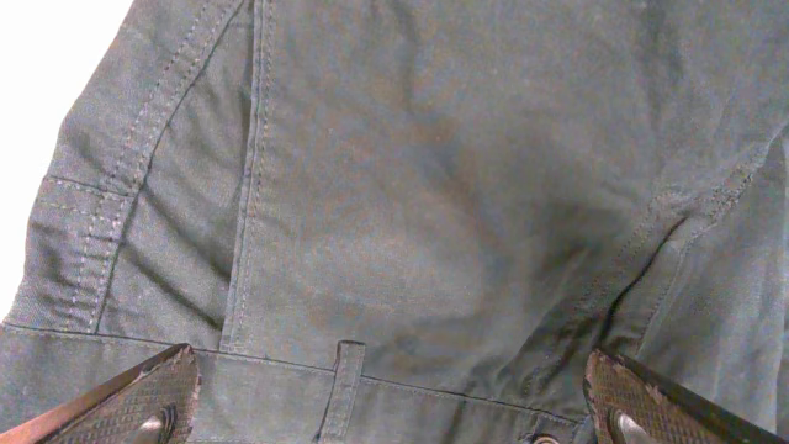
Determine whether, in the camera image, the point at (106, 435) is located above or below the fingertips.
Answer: Below.
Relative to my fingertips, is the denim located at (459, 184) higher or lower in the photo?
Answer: Higher.
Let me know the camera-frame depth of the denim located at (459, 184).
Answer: 19.5 centimeters.
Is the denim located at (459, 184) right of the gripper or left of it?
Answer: Right.
